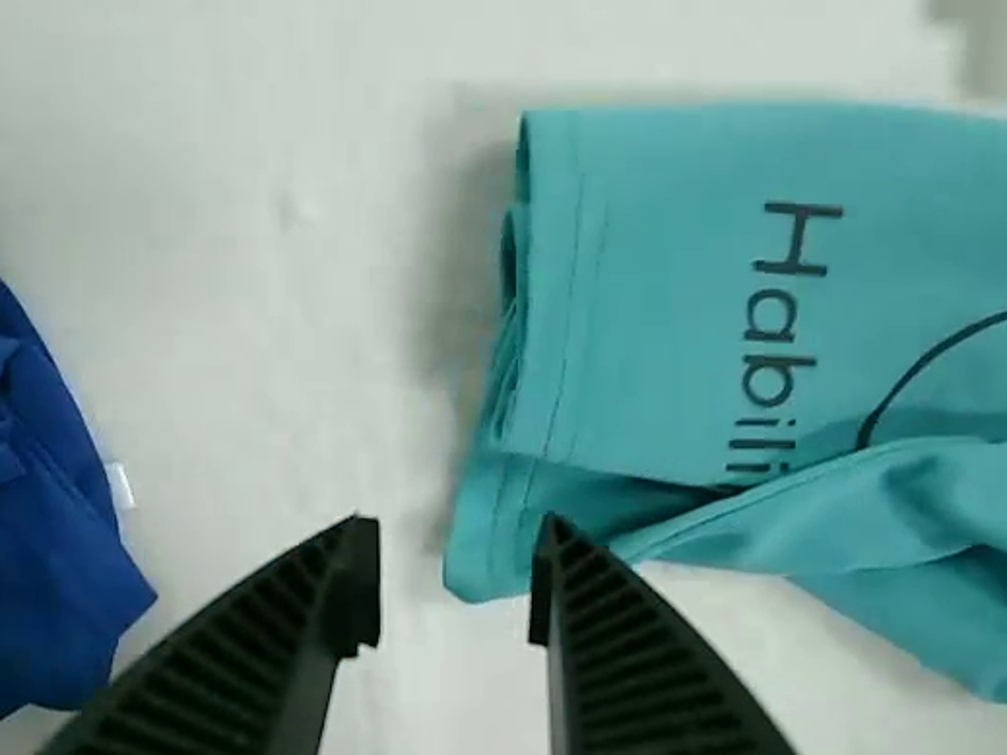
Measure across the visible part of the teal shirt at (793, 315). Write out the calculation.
Real size ≈ 11.1 cm
Opposite edges: (753, 571), (828, 103)
Apparent size = √((828 − 753)² + (571 − 103)²) = 474 px
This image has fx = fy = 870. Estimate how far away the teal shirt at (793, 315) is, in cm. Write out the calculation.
Distance from the camera = focal length × real size ÷ apparent size = 870 × 11.1 ÷ 474 = 20.4 cm
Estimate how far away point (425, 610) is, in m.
0.249
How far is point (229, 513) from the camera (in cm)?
24.6
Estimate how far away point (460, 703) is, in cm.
25.4
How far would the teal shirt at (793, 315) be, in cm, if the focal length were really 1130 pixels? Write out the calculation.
Distance from the camera = focal length × real size ÷ apparent size = 1130 × 11.1 ÷ 474 = 26.5 cm
